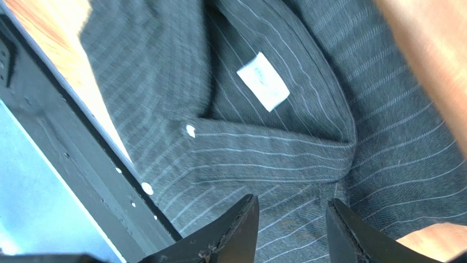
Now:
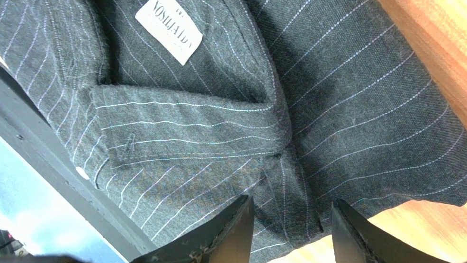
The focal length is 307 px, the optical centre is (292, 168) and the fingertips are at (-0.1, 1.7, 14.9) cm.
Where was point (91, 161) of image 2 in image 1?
[163, 178]
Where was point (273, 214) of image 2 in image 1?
[322, 228]
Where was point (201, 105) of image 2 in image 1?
[292, 139]
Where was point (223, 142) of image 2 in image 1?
[297, 169]
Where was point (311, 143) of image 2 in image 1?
[360, 176]
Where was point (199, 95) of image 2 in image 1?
[292, 132]
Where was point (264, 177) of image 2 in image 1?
[317, 198]
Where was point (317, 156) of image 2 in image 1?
[364, 187]
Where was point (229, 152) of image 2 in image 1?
[299, 177]
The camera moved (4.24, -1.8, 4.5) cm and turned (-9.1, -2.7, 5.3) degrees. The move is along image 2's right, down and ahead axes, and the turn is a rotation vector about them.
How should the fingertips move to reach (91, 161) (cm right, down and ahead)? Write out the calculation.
Same point in image 1: (163, 178)
Lens distortion: small
Without the rotation = (163, 178) rotated by (9.1, 2.7, -5.3) degrees = (178, 140)
Shift in x = 178 − 91 = 87 px
Pixels from centre = 178 − 292 = -114 px
Depth = (focal length × move right − pixels from centre × move ahead) ÷ shift = (307 × 4.24 − (-114) × 4.5) ÷ 87 = (1301.68 − (-513)) ÷ 87 = 1814.68 ÷ 87 = 20.9 cm
Right of the camera ≈ -13.9 cm
Down from the camera ≈ -0.5 cm
From the fingertips = (right, down, depth) − fingertips = (-13.9, -0.5, 20.9) − (-0.1, 1.7, 14.9) = (-13.8, -2.2, 6.0) cm
Would the fingertips close on that exact spot? no
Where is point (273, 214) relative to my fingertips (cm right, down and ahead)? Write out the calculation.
Same point in image 1: (322, 228)
Lens distortion: small
Without the rotation = (322, 228) rotated by (9.1, 2.7, -5.3) degrees = (339, 175)
Shift in x = 339 − 273 = 66 px
Pixels from centre = 339 − 292 = 47 px
Depth = (focal length × move right − pixels from centre × move ahead) ÷ shift = (307 × 4.24 − 47 × 4.5) ÷ 66 = (1301.68 − 211.5) ÷ 66 = 1090.18 ÷ 66 = 16.5 cm
Right of the camera = (x − centre x) × depth ÷ focal length = (273 − 292) × 16.5 ÷ 307 = -1.0 cm
Down from the camera = (y − centre y) × depth ÷ focal length = (214 − 168) × 16.5 ÷ 307 = 2.5 cm
From the fingertips = (right, down, depth) − fingertips = (-1.0, 2.5, 16.5) − (-0.1, 1.7, 14.9) = (-0.9, 0.8, 1.6) cm
Would the fingertips close on that exact spot? maybe
